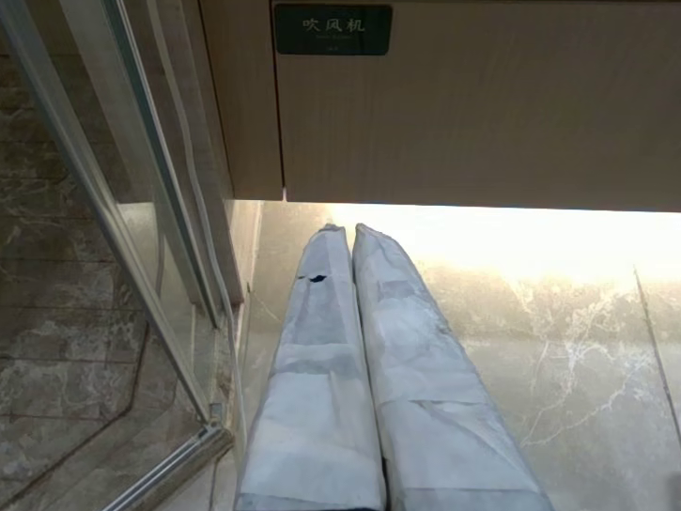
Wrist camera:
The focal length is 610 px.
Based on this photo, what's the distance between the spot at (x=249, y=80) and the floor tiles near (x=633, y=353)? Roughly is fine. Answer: Looks like 61 cm.
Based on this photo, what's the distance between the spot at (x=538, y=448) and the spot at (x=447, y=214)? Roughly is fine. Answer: Looks like 36 cm.
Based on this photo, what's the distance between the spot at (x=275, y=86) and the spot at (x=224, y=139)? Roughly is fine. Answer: Looks like 9 cm.
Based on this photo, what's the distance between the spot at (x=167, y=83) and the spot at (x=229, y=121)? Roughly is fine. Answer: Looks like 13 cm.
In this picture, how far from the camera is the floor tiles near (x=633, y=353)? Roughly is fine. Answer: Depth: 83 cm.
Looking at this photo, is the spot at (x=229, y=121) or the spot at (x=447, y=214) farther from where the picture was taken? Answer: The spot at (x=447, y=214) is more distant.
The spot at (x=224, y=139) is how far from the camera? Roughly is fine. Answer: 63 cm.
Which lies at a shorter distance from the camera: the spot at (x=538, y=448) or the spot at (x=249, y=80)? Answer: It looks like the spot at (x=249, y=80) is nearer.
